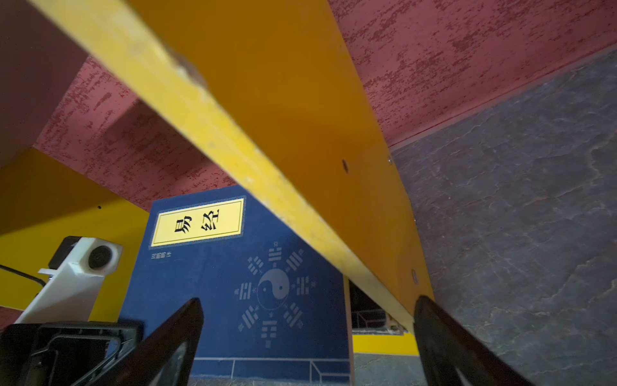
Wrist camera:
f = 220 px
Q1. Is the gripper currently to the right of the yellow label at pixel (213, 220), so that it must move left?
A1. Yes.

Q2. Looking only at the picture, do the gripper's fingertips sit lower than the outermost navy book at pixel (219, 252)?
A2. Yes.

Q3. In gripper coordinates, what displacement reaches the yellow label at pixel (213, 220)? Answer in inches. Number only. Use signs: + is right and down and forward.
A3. (-3.1, 0.8, 3.8)

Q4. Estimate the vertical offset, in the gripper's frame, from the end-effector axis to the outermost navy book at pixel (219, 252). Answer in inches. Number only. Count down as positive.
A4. 1.3

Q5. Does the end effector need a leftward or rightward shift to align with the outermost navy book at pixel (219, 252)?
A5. left

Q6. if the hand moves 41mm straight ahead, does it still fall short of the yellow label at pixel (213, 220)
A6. Yes.

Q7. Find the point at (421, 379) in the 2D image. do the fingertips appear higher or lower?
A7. Higher.

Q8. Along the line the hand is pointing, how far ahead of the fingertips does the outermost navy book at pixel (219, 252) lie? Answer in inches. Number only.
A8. 2.8

